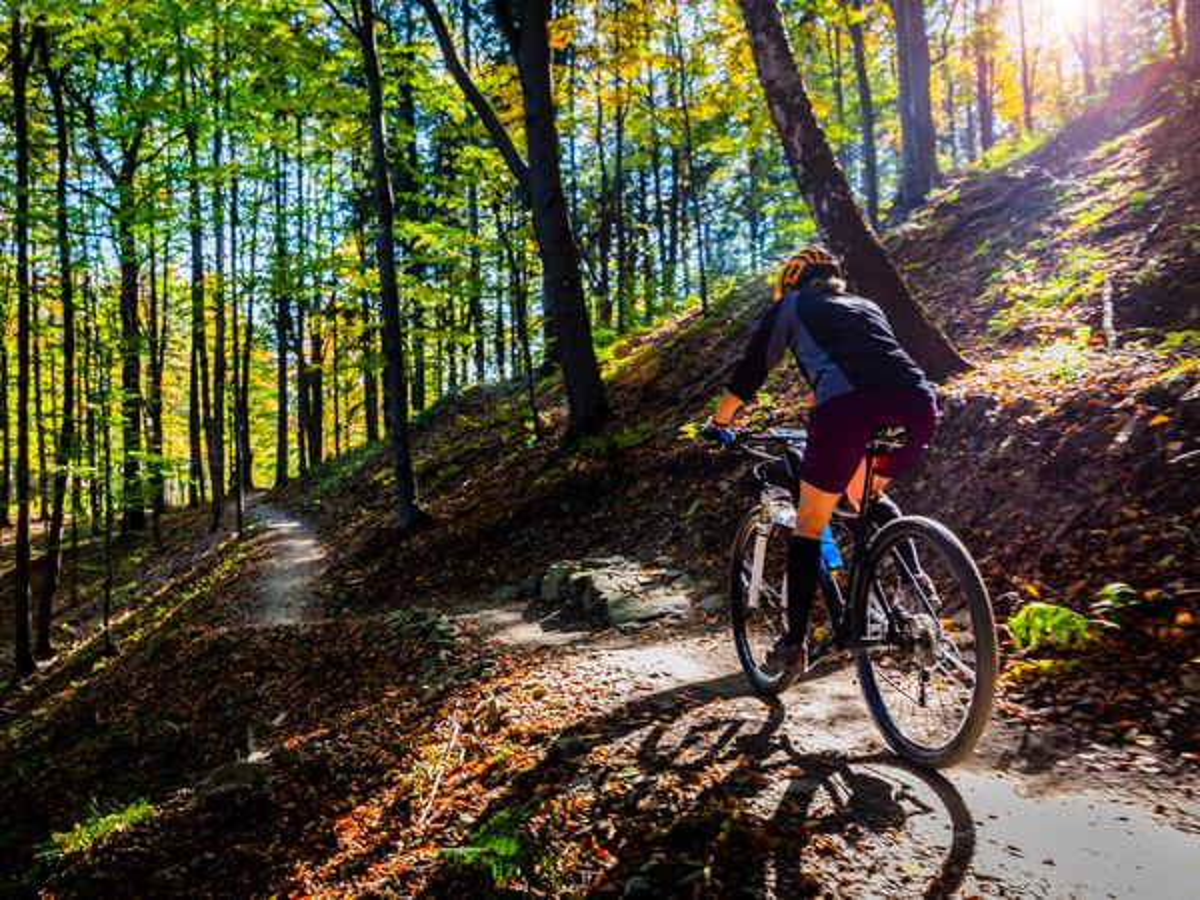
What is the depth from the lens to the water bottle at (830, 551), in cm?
393.0
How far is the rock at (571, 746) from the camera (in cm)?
389.1
